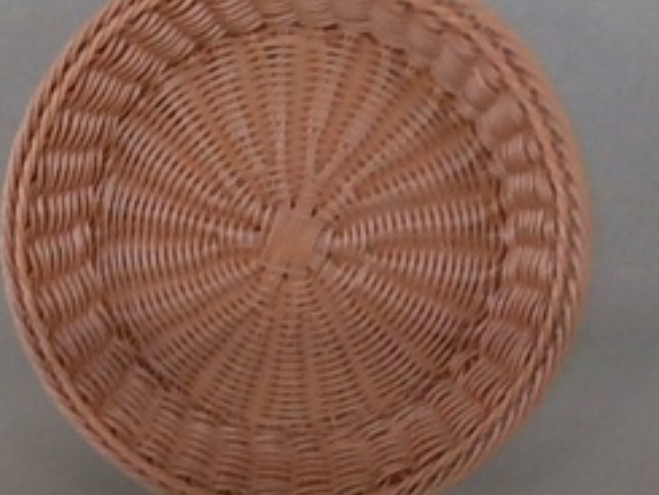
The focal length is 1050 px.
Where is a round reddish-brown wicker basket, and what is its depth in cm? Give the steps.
Location: (297, 230)
Opposite edges: (4, 231), (587, 231)
Size in pixels = 587 - 4 = 583 px
Physical size ≈ 28.9 cm
Distance = focal length · physical size / size in pixels = 1050 · 28.9 / 583 = 52.0 cm
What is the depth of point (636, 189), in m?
0.550
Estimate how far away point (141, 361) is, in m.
0.583
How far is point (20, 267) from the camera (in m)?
0.534
